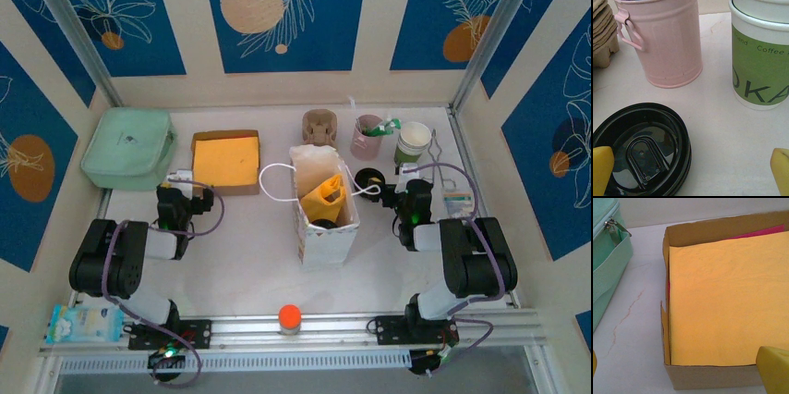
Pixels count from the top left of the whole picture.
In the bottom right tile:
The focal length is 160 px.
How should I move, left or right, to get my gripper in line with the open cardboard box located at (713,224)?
Right.

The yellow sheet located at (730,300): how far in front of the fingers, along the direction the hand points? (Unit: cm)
Roughly 8.9 cm.

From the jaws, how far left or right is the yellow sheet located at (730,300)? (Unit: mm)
61 mm right.

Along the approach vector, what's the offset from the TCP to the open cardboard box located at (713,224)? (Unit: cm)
Roughly 19.4 cm.

